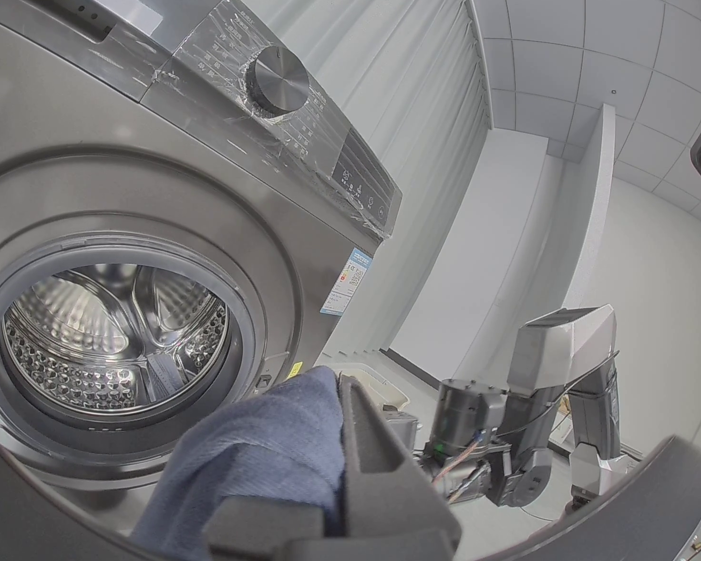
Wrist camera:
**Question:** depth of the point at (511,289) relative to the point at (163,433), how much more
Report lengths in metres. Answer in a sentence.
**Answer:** The point at (511,289) is farther from the camera than the point at (163,433) by 1.972 m.

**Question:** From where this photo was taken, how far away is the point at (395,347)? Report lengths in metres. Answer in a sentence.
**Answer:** The point at (395,347) sits 2.544 m from the camera.

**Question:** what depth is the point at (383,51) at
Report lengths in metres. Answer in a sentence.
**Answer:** The distance from the camera to the point at (383,51) is 0.862 m.

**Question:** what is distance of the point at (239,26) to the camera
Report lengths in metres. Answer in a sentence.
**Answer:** The camera depth at the point at (239,26) is 0.121 m.

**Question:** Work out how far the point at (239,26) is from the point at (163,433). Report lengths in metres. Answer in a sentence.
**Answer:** The 3D distance between the point at (239,26) and the point at (163,433) comes to 0.500 m.

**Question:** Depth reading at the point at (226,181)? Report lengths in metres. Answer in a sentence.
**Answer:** In camera coordinates, the point at (226,181) has a depth of 0.184 m.

